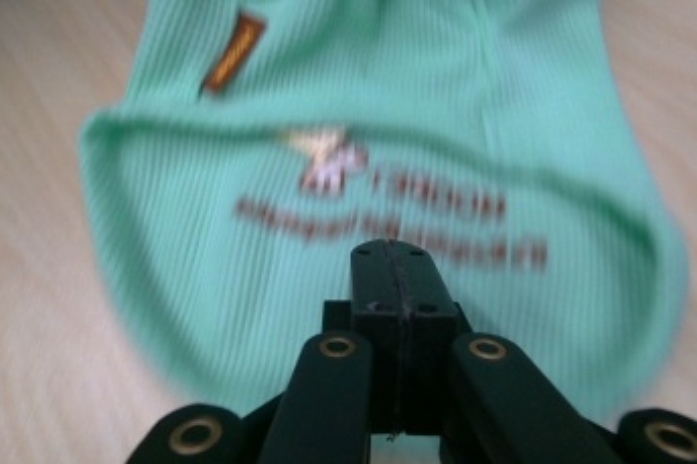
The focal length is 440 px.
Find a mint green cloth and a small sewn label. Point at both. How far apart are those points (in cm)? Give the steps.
Mint green cloth: at (412, 122), depth ≈ 15.6 cm
Small sewn label: at (252, 25), depth ≈ 17.4 cm
Difference in the image plane ≈ 7.5 cm
Depth difference = 17.4 - 15.6 = 1.8 cm
Total distance = √(difference in the image plane² + depth difference²) = √(7.5² + 1.8²) = 7.7 cm
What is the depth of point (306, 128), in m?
0.16
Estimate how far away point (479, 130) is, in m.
0.15
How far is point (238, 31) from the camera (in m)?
0.17
